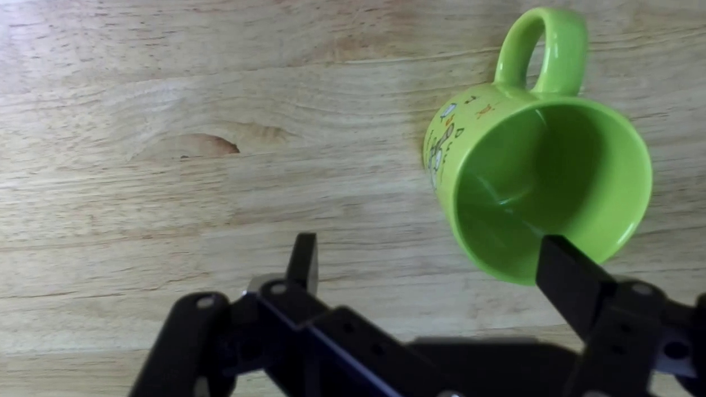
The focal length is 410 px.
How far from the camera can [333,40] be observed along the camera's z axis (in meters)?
0.248

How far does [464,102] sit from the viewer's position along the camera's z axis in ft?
0.722

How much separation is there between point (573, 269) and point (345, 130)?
0.166m

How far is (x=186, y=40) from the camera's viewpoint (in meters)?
0.251

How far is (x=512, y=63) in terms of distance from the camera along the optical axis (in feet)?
0.740

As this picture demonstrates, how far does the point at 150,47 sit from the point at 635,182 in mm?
270

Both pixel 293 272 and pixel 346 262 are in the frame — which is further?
pixel 346 262

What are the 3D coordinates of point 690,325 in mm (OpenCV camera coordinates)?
(90, 34, 110)

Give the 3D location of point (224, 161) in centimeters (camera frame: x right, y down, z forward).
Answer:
(-8.6, -2.5, 27.6)

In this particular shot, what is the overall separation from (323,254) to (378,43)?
147 mm

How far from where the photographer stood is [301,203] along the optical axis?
284 mm

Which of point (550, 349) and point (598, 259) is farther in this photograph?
point (598, 259)

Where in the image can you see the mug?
(491,135)

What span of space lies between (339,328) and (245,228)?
0.214 meters

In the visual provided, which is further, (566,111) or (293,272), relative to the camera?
(566,111)

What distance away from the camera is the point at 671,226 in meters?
0.280

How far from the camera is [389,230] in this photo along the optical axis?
11.37 inches

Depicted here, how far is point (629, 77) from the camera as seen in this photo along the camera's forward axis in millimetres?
249
